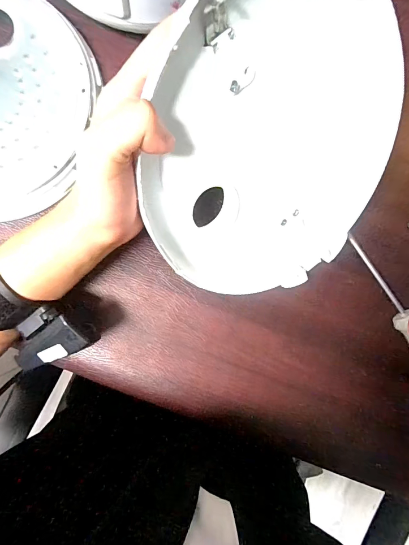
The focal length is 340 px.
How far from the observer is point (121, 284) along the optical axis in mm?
311

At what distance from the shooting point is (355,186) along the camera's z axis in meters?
0.302

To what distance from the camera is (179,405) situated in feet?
1.026

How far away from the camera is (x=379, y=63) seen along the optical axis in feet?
0.832

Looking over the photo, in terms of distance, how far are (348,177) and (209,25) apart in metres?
0.160

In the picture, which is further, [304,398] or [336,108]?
[304,398]

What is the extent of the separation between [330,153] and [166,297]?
0.593 ft

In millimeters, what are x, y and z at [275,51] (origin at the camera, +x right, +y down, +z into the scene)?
(44, -138, 232)

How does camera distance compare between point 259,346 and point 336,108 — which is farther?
point 259,346

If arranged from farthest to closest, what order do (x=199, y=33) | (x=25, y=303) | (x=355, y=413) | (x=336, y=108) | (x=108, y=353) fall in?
(x=355, y=413) > (x=108, y=353) > (x=336, y=108) > (x=25, y=303) > (x=199, y=33)

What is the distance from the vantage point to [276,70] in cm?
23.7

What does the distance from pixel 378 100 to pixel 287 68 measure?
0.260 feet

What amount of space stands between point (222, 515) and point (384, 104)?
0.995ft

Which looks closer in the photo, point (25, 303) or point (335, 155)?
point (25, 303)

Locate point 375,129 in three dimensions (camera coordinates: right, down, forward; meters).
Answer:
(0.131, -0.108, 0.280)

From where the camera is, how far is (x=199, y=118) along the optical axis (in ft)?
0.750

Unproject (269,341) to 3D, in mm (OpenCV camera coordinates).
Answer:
(61, 67, 322)

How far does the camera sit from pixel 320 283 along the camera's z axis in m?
0.332

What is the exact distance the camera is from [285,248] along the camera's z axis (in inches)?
12.14

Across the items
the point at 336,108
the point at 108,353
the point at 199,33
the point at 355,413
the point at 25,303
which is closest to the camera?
the point at 199,33

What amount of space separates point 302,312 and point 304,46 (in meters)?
0.207

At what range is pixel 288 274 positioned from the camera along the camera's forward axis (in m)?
0.313

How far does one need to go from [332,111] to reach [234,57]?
0.090 meters
